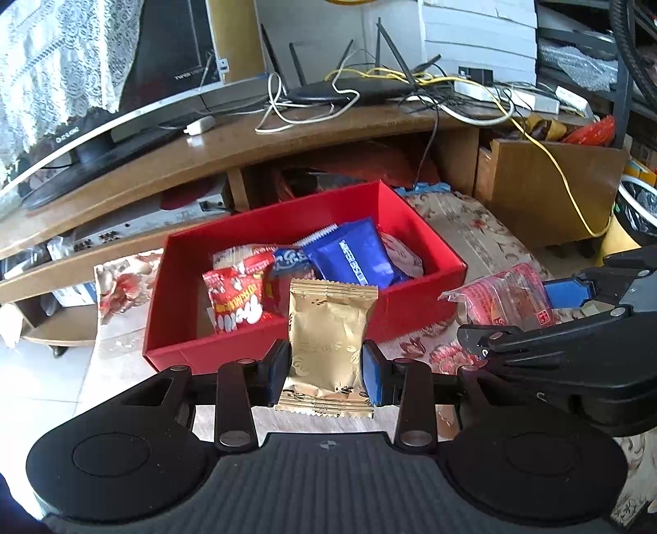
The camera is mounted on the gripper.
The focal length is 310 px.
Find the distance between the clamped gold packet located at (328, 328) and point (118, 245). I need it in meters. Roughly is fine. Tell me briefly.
Close to 0.40 m.

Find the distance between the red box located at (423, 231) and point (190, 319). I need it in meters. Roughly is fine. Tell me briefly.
Close to 0.27 m.

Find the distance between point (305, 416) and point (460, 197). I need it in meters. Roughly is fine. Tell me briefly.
Close to 0.38 m.

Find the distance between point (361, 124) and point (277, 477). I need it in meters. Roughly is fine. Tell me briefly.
Close to 0.42 m.

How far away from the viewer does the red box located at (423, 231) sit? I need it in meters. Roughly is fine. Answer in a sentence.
That's 0.30 m.

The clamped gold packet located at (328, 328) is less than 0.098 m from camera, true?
no

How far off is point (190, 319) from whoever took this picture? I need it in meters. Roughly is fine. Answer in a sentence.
I'd say 0.31 m.

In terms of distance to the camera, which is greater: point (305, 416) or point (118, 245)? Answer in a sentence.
The more distant is point (118, 245).

